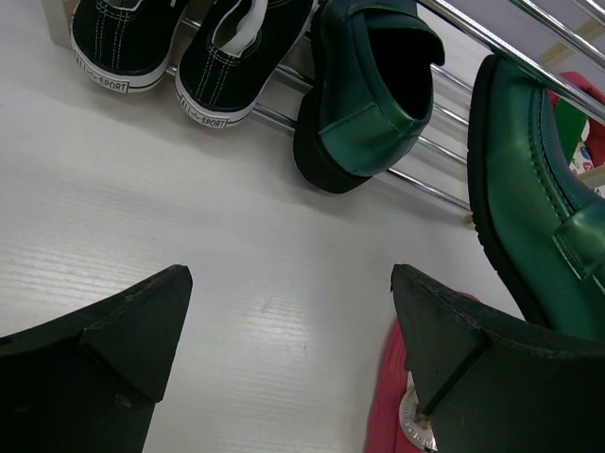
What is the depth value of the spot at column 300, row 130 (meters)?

About 0.311 meters.

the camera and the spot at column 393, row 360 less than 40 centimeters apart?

Yes.

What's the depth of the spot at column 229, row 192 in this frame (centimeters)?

About 32.3 centimeters.

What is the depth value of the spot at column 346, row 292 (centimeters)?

About 34.6 centimeters.

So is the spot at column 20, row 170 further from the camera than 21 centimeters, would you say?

Yes.

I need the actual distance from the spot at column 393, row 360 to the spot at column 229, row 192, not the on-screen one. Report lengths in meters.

About 0.206 meters.

